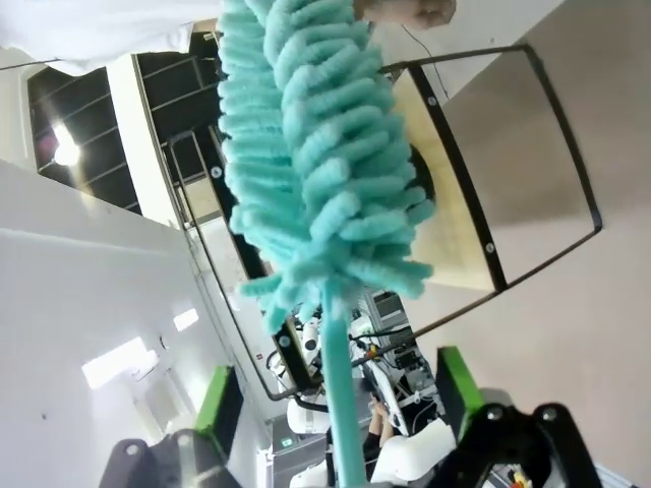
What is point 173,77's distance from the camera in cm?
550.7

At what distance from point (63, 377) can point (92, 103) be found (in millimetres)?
5286

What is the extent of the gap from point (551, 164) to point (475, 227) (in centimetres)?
16.7

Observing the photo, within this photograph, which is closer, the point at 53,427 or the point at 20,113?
the point at 53,427

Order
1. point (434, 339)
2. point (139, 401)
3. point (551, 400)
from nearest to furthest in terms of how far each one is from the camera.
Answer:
point (551, 400)
point (434, 339)
point (139, 401)

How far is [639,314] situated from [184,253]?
5.789 m

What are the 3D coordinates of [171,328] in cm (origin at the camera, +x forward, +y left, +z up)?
(377.7, 171.7, -87.2)

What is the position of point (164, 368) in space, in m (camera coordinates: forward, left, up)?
(3.154, 1.543, -1.128)

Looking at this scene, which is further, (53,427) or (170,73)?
(170,73)

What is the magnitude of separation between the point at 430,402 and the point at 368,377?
2.059ft

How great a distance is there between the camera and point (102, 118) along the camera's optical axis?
16.700 feet

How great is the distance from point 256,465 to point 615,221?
5611 millimetres

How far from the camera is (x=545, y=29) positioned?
0.268 m

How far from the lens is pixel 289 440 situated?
17.805 feet

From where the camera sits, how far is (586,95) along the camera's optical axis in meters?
0.264

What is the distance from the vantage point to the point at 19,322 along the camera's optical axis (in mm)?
1452

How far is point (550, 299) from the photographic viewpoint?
436mm

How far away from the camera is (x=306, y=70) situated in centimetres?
11.3

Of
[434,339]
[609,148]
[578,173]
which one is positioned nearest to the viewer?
[609,148]

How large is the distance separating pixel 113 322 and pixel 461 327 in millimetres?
2705

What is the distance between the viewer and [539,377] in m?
0.513

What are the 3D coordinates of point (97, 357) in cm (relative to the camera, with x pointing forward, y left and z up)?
(211.3, 157.4, -73.6)
